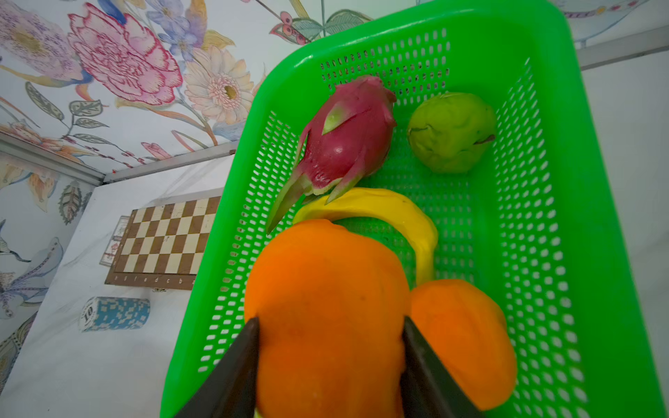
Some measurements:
What is the depth value of the point at <341, 123> (centimetres)? Leave out the unit. 21.3
what depth is the point at <151, 245> at
Report lengths in centimetres. Leave out the unit. 36.2
Need to know if the point at <571, 407> is further from the camera than the point at <220, 31>. Reply YES or NO. NO.
Could you work out the distance between the point at <564, 46> and the point at <571, 407> (centimetres)? Leave out the unit. 18.8
depth of the point at <393, 88>
Report lengths in centimetres. Leave out the unit. 26.8
